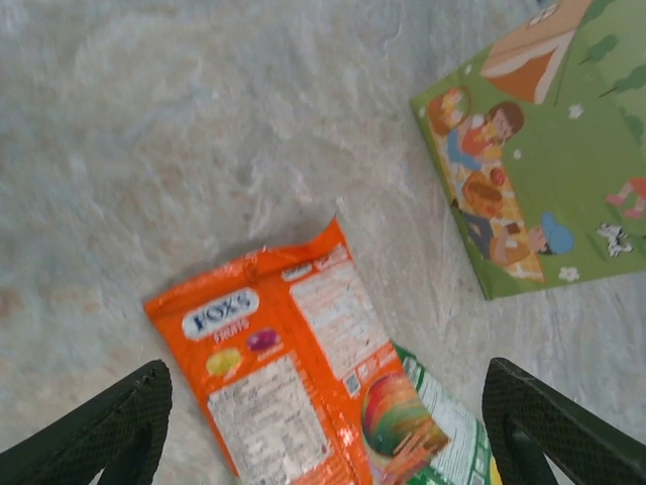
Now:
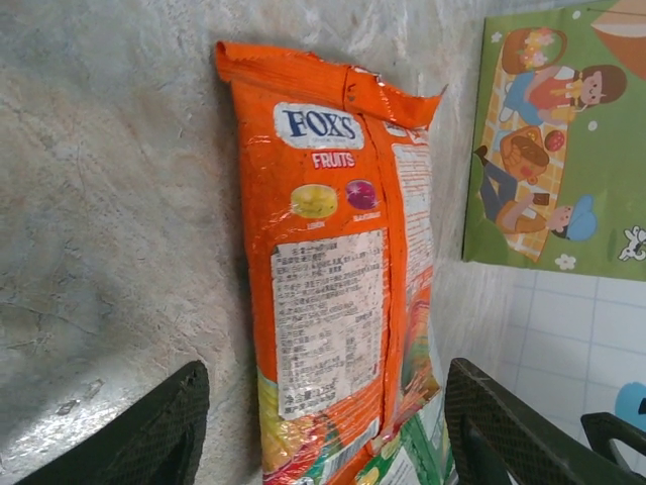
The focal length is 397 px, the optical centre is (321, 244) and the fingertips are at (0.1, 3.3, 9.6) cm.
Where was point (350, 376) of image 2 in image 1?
[296, 460]
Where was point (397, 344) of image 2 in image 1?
[346, 423]
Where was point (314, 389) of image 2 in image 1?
[266, 477]
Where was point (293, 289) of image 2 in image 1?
[227, 418]
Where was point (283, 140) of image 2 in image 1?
[190, 339]
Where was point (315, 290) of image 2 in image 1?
[241, 414]
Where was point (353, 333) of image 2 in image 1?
[286, 431]
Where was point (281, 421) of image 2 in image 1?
out of view
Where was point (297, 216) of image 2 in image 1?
[215, 375]
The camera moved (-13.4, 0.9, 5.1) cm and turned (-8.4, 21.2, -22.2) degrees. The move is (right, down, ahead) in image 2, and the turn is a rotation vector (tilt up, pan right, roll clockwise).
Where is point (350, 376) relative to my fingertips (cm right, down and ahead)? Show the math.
In image 1: (296, 460)
Lens distortion: small
Corrected for the turn = (296, 460) rotated by (8.4, -21.2, 22.2) degrees = (70, 358)
Disparity in x = 70 - 350 = -280 px
Pixels from centre = 70 - 321 = -251 px
Depth = (focal length × move right - pixels from centre × move ahead) / disparity = (397 × (-13.4) - (-251) × 5.1) / (-280) = (-5319.8 - (-1280.1)) / (-280) = -4039.7 / (-280) = 14.4 cm
Right of the camera = (x - centre x) × depth / focal length = (350 - 321) × 14.4 / 397 = 1.1 cm
Down from the camera = (y - centre y) × depth / focal length = (376 - 244) × 14.4 / 397 = 4.8 cm
From the fingertips = (right, down, depth) - fingertips = (1.1, 4.8, 14.4) - (0.1, 3.3, 9.6) = (1.0, 1.5, 4.8) cm
Between the fingers? no
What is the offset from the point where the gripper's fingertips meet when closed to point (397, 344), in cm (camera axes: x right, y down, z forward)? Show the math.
In image 1: (346, 423)
Lens distortion: small
Corrected for the turn = (346, 423) rotated by (8.4, -21.2, 22.2) degrees = (139, 336)
Disparity in x = 139 - 397 = -258 px
Pixels from centre = 139 - 321 = -182 px
Depth = (focal length × move right - pixels from centre × move ahead) / disparity = (397 × (-13.4) - (-182) × 5.1) / (-258) = (-5319.8 - (-928.2)) / (-258) = -4391.6 / (-258) = 17.0 cm
Right of the camera = (x - centre x) × depth / focal length = (397 - 321) × 17.0 / 397 = 3.3 cm
Down from the camera = (y - centre y) × depth / focal length = (344 - 244) × 17.0 / 397 = 4.3 cm
From the fingertips = (right, down, depth) - fingertips = (3.3, 4.3, 17.0) - (0.1, 3.3, 9.6) = (3.2, 1.0, 7.4) cm
Between the fingers? no
